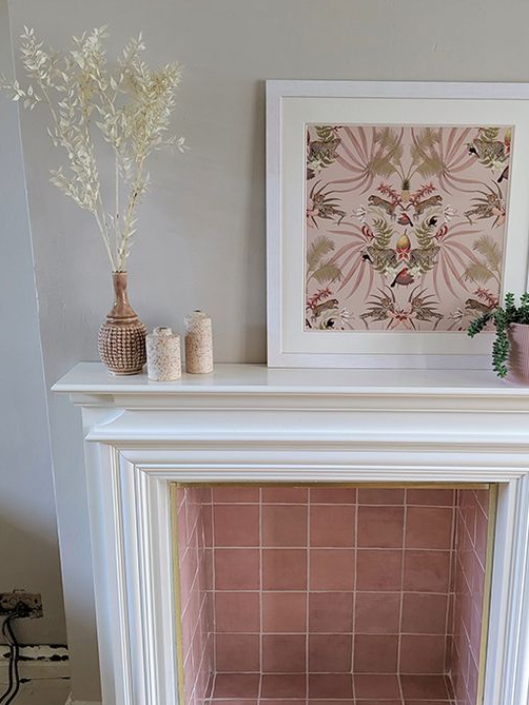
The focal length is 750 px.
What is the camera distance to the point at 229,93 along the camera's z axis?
1772 millimetres

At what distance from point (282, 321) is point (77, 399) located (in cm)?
52

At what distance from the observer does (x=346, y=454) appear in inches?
69.0

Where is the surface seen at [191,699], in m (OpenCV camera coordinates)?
(-0.21, 0.99, 2.13)

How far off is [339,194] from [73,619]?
1331 millimetres

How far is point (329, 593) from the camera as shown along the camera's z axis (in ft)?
7.49

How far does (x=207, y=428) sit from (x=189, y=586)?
1.84 ft

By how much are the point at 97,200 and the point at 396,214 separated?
0.70 meters

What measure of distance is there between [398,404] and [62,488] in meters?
0.91

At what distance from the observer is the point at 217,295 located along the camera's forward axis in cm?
188

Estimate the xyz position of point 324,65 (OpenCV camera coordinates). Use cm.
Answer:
(14, -65, 175)

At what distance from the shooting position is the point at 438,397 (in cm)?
171

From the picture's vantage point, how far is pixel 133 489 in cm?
178

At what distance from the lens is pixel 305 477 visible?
5.86 feet

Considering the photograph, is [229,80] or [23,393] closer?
[229,80]

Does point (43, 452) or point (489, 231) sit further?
point (43, 452)

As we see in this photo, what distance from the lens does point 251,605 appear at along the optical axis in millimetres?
2312

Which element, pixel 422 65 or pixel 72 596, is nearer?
pixel 422 65

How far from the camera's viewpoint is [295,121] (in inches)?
69.5

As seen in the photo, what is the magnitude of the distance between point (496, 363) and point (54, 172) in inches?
43.7

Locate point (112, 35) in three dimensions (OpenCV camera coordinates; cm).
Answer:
(-34, -71, 176)
